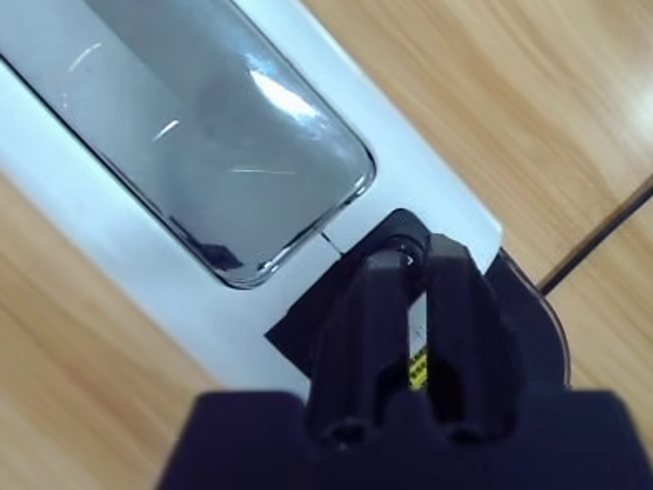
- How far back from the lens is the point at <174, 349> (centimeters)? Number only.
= 33.7
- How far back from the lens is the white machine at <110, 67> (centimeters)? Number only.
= 13.1
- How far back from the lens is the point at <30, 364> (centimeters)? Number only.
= 33.2
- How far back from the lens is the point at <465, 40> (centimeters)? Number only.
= 36.5
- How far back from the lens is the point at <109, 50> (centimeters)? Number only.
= 13.1
